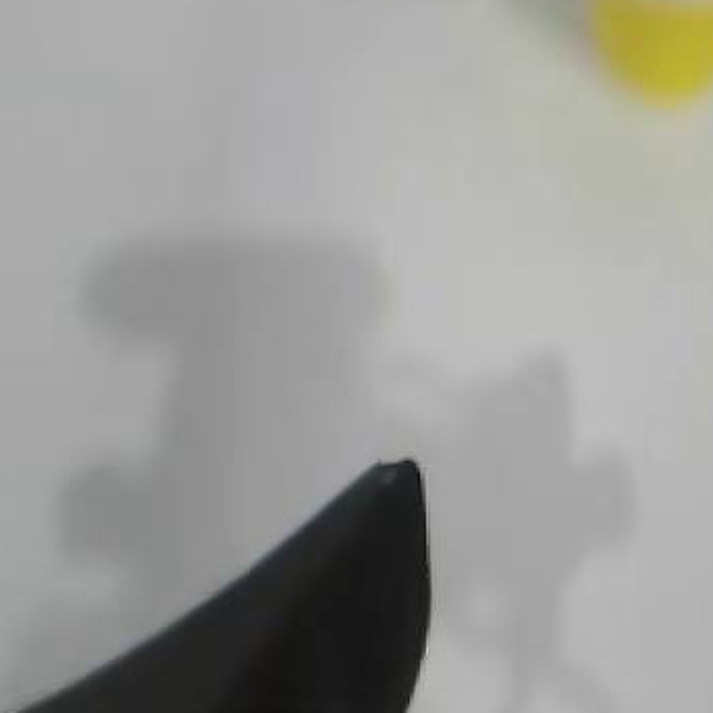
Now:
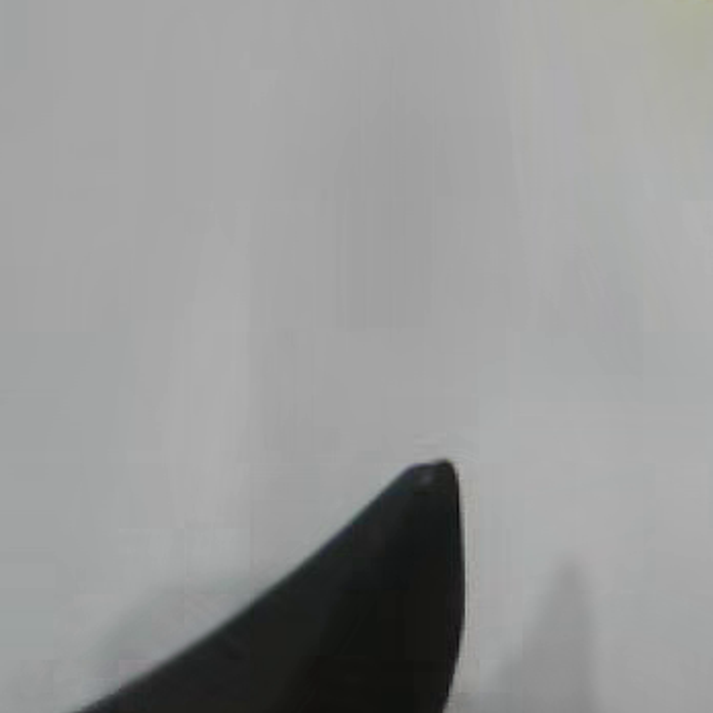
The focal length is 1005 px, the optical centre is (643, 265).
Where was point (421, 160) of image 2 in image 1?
[251, 354]
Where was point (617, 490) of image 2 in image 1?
out of view
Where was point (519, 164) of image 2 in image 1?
[379, 369]
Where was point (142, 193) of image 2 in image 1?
out of view
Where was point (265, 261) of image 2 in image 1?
[37, 510]
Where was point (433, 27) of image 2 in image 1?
[283, 126]
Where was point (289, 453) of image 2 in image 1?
out of view
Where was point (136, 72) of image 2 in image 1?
out of view
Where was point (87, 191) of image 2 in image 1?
out of view
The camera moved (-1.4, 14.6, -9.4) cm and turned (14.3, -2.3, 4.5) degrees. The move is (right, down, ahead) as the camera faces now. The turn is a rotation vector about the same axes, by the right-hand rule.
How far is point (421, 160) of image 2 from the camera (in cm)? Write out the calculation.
Match in image 1: (251, 354)
Lens distortion: small
Without the rotation = (251, 354) rotated by (-14.3, 2.3, -4.5) degrees = (294, 646)
Disparity in y = 646 - 160 = 486 px
Pixels from centre = 646 - 265 = 381 px
Depth = (focal length * move down - pixels from centre * move ahead) / disparity = (1005 * 14.6 - 381 * (-9.4)) / 486 = (14673 - (-3581.4)) / 486 = 18254.4 / 486 = 37.6 cm
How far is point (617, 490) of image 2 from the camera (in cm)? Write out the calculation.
Match in image 1: out of view, so can't triangulate
Depth ~ 29.6 cm
